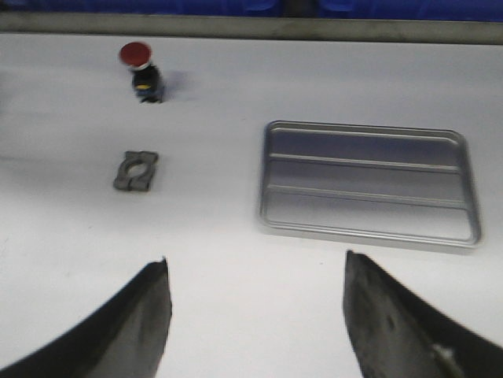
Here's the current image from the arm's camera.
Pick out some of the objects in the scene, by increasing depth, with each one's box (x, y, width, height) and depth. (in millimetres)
1. gray metal tray: [260, 121, 221, 125], 436 mm
2. black bottle with red cap: [119, 42, 45, 60], 488 mm

